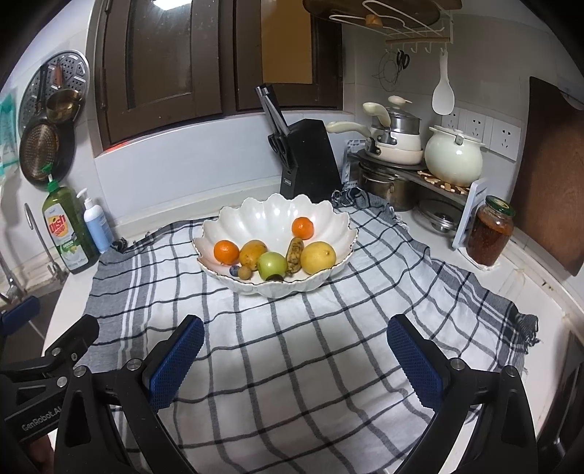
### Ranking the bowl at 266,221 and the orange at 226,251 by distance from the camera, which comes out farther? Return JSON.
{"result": "bowl"}

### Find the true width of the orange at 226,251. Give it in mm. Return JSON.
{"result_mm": 48}

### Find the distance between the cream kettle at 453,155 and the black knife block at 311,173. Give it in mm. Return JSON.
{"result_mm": 356}

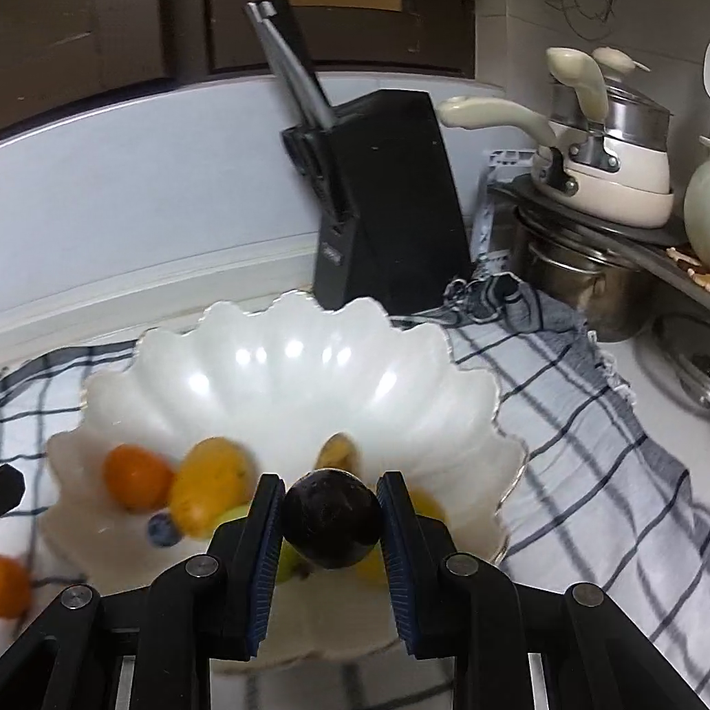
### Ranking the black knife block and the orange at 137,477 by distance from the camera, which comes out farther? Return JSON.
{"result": "black knife block"}

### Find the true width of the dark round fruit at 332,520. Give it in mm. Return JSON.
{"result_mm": 27}

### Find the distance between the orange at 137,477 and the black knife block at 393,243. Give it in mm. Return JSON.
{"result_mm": 299}

